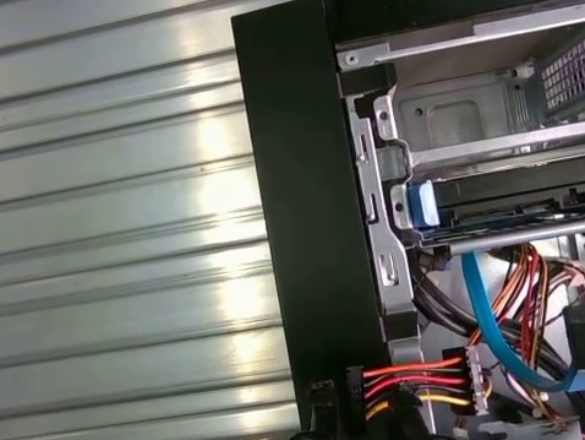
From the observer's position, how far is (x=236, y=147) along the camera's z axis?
35.8 centimetres

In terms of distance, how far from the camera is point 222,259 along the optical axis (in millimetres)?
361

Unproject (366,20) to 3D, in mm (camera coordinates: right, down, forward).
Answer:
(27, -72, 171)

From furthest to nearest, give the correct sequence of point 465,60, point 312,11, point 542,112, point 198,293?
point 198,293
point 542,112
point 465,60
point 312,11

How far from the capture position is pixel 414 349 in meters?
0.177

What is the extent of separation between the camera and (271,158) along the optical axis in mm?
177

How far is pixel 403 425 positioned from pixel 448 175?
0.347 ft

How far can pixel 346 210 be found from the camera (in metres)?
0.174

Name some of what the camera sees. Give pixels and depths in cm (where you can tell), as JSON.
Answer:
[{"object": "disk", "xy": [512, 195], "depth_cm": 18.5}, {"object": "wires", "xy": [425, 379]}]

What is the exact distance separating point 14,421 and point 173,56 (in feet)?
1.005

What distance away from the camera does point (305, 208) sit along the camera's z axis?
17.6cm

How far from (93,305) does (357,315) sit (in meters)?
0.268

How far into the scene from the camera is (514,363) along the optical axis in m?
0.192

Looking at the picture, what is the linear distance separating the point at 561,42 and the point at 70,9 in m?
0.347

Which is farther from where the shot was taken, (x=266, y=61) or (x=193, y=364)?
(x=193, y=364)

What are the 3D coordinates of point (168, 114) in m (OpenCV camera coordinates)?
(-0.093, -0.079, 0.365)

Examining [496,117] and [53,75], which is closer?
[496,117]

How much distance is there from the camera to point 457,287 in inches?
13.08
